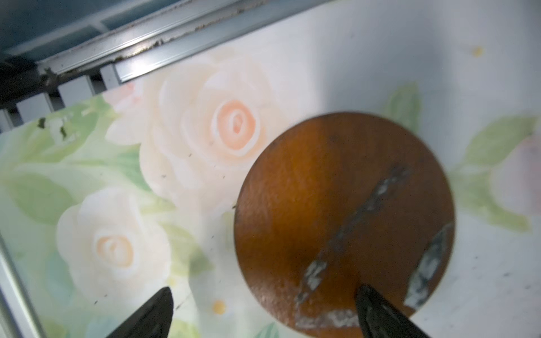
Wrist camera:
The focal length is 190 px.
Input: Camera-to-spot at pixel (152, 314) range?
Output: 7.5cm
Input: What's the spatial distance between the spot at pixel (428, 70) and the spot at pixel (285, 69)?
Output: 7.2cm
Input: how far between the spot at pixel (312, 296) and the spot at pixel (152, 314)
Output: 7.6cm
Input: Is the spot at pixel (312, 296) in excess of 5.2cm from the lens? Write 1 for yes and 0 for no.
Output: 1
